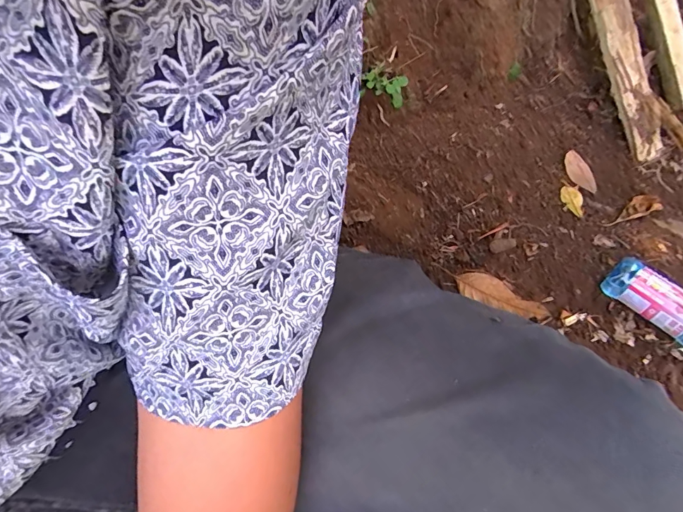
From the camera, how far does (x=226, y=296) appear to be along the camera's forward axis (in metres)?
0.167

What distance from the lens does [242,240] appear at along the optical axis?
16.1 cm

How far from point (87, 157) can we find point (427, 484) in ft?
0.692

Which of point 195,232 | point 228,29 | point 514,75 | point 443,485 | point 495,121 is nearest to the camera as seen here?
point 228,29

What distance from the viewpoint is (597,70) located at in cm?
102.2

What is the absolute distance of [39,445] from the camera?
8.29 inches

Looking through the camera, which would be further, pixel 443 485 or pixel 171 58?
pixel 443 485

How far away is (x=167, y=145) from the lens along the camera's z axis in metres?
0.136

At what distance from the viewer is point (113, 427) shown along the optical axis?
0.254 meters

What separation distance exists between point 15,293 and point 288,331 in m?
0.107

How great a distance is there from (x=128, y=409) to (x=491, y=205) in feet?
2.089

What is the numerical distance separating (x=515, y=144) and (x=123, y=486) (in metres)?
0.851

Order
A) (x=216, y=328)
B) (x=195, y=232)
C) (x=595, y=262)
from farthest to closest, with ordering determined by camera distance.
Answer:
(x=595, y=262) > (x=216, y=328) > (x=195, y=232)

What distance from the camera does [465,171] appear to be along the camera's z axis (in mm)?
766

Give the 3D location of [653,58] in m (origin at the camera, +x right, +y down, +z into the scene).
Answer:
(0.894, -0.564, 1.135)

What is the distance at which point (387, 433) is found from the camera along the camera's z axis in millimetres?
224

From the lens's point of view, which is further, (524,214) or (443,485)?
(524,214)

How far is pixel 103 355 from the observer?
21.9 centimetres

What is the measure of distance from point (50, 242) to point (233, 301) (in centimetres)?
6.7

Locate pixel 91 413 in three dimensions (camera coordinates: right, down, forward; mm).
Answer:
(-142, 90, 246)

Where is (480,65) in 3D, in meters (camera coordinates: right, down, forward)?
(0.293, -0.398, 0.853)

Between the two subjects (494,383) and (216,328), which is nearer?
(216,328)

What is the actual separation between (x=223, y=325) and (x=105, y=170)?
73 mm
